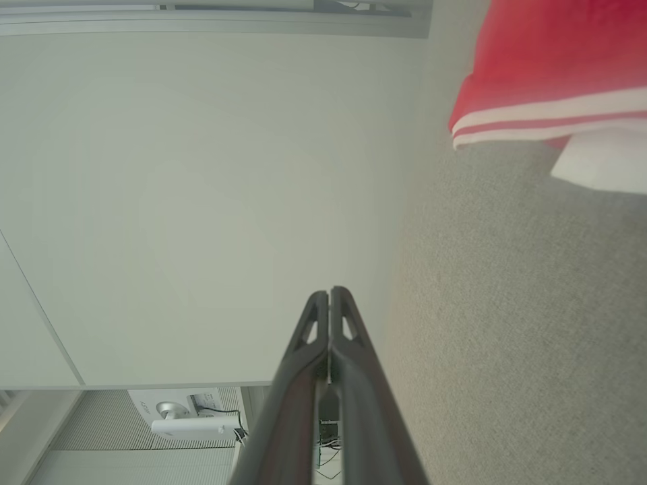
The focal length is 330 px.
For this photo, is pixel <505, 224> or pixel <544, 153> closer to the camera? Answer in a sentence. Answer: Between pixel <505, 224> and pixel <544, 153>, the one more in the foreground is pixel <544, 153>.
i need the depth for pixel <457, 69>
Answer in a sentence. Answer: The image puts pixel <457, 69> at a depth of 0.289 metres.
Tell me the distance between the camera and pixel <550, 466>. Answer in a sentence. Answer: Pixel <550, 466> is at a depth of 0.162 metres.
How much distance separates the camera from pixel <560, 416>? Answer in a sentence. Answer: Pixel <560, 416> has a depth from the camera of 0.159 metres.
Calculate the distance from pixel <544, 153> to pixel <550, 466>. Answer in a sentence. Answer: Pixel <544, 153> and pixel <550, 466> are 0.169 metres apart.
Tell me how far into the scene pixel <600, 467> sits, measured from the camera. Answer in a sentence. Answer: Seen from the camera, pixel <600, 467> lies at a depth of 0.137 metres.
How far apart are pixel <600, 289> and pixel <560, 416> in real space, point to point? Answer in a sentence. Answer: The Euclidean distance from pixel <600, 289> to pixel <560, 416> measures 0.069 metres.
